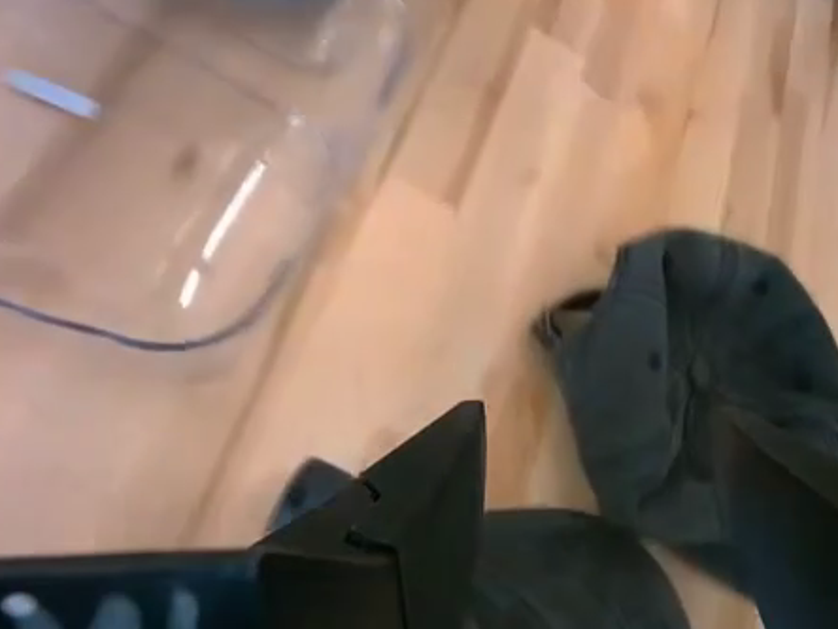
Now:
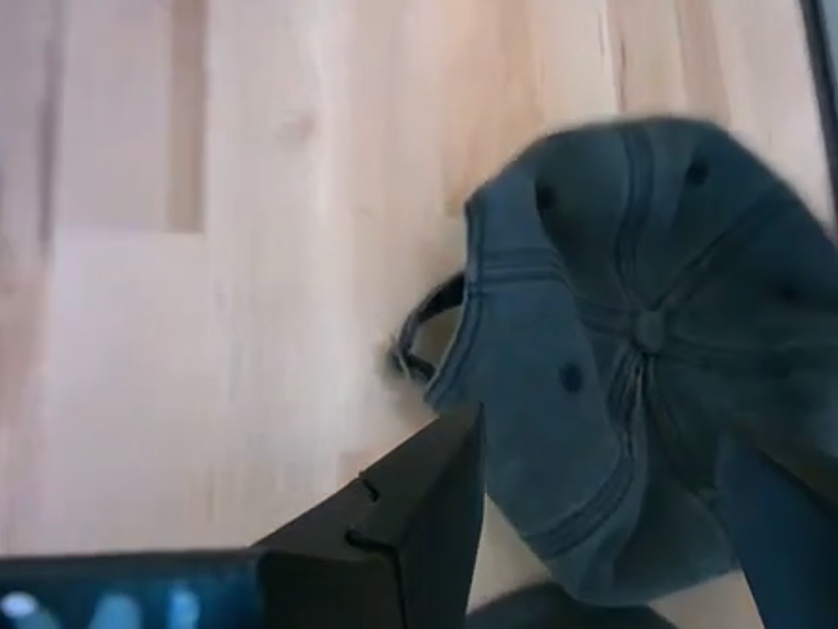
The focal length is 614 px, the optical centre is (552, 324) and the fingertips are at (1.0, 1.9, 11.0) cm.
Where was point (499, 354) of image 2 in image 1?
[615, 333]
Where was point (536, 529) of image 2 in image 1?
[595, 454]
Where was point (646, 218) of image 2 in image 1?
[720, 301]
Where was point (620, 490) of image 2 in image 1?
[658, 450]
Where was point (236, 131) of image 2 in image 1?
[494, 164]
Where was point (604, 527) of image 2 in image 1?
[642, 469]
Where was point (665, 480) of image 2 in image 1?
[687, 464]
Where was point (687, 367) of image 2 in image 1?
[719, 405]
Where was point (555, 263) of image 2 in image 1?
[663, 297]
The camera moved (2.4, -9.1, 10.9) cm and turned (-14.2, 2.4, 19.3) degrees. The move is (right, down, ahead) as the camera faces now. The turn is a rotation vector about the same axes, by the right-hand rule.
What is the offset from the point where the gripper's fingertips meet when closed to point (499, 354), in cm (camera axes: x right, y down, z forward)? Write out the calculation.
Match in image 1: (615, 333)
Lens distortion: small
Corrected for the turn = (615, 333) rotated by (14.2, -2.4, -19.3) degrees = (564, 163)
Disparity in y = 163 - 354 = -191 px
Pixels from centre = 163 - 324 = -161 px
Depth = (focal length * move down - pixels from centre * move ahead) / disparity = (614 * (-9.1) - (-161) * 10.9) / (-191) = (-5587.4 - (-1754.9)) / (-191) = -3832.5 / (-191) = 20.1 cm
Right of the camera = (x - centre x) * depth / focal length = (499 - 552) * 20.1 / 614 = -1.7 cm
Down from the camera = (y - centre y) * depth / focal length = (354 - 324) * 20.1 / 614 = 1.0 cm
From the fingertips = (right, down, depth) - fingertips = (-1.7, 1.0, 20.1) - (1.0, 1.9, 11.0) = (-2.7, -0.9, 9.1) cm
Between the fingers? no
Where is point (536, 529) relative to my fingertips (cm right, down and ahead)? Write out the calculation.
Match in image 1: (595, 454)
Lens distortion: small
Corrected for the turn = (595, 454) rotated by (14.2, -2.4, -19.3) degrees = (584, 286)
Disparity in y = 286 - 529 = -243 px
Pixels from centre = 286 - 324 = -38 px
Depth = (focal length * move down - pixels from centre * move ahead) / disparity = (614 * (-9.1) - (-38) * 10.9) / (-243) = (-5587.4 - (-414.2)) / (-243) = -5173.2 / (-243) = 21.3 cm
Right of the camera = (x - centre x) * depth / focal length = (536 - 552) * 21.3 / 614 = -0.6 cm
Down from the camera = (y - centre y) * depth / focal length = (529 - 324) * 21.3 / 614 = 7.1 cm
From the fingertips = (right, down, depth) - fingertips = (-0.6, 7.1, 21.3) - (1.0, 1.9, 11.0) = (-1.6, 5.2, 10.3) cm
Between the fingers? no
